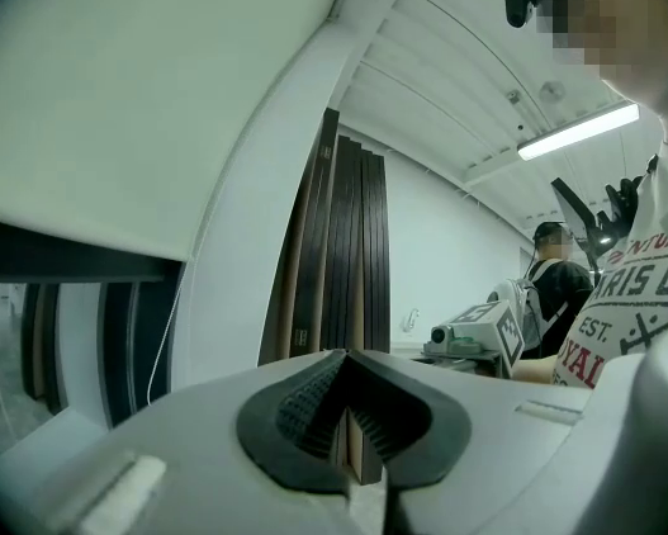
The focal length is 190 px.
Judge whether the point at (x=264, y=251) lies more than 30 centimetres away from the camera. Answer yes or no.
Yes.
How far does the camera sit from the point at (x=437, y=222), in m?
Approximately 2.113 metres.
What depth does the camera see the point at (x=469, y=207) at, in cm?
It's about 234.6 centimetres away.
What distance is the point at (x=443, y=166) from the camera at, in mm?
Around 2038 millimetres.
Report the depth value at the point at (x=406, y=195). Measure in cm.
The point at (x=406, y=195) sits about 199.7 centimetres away.
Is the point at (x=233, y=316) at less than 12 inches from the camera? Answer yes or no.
No.
